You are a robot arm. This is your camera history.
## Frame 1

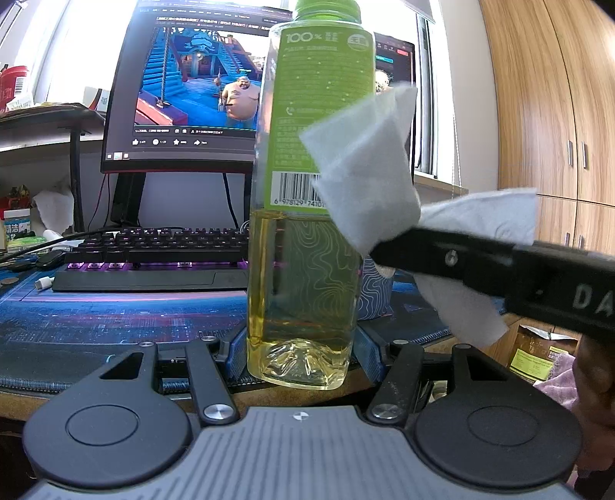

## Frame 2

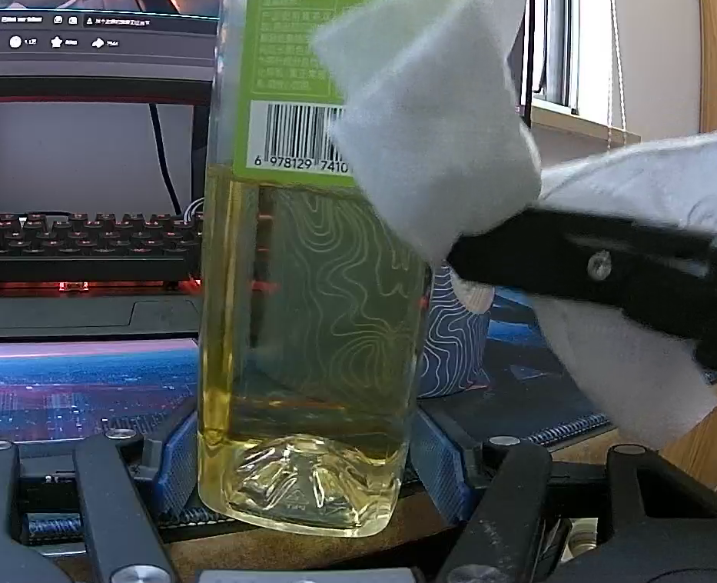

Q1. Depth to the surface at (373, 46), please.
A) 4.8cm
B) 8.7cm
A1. B

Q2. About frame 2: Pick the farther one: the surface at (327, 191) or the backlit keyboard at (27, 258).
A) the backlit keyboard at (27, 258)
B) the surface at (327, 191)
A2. A

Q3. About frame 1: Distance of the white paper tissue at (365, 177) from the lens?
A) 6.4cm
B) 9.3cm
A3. B

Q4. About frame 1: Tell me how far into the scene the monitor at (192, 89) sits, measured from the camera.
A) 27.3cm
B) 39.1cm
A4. B

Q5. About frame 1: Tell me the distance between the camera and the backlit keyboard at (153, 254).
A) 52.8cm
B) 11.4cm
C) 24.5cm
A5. C

